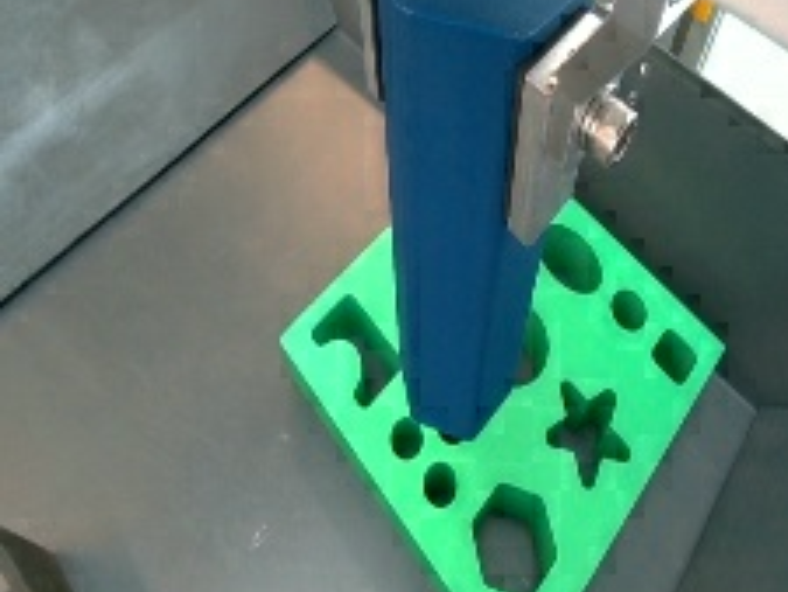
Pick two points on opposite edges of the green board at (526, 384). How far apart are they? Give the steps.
Real size ≈ 23.0 cm
Edge pixels: (395, 516), (643, 268)
Size in pixels = √((643 − 395)² + (516 − 268)²) = 351 px
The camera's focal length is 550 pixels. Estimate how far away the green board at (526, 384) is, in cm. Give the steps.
Depth = focal length × real size ÷ size in pixels = 550 × 23.0 ÷ 351 = 36.0 cm
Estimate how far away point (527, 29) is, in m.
0.108
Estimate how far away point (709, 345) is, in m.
0.394
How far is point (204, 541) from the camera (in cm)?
37.7
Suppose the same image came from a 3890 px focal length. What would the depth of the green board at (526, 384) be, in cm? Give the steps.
Depth = focal length × real size ÷ size in pixels = 3890 × 23.0 ÷ 351 = 254.9 cm
